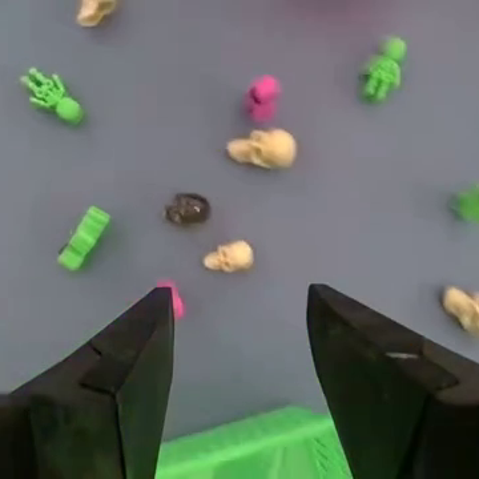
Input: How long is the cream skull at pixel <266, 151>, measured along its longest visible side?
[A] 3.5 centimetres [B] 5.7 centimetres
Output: A
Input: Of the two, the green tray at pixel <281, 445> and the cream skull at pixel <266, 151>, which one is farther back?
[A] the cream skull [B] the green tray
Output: A
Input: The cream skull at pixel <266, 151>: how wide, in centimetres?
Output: 1.8 centimetres
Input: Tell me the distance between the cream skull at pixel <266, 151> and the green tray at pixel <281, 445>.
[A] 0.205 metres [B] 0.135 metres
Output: B
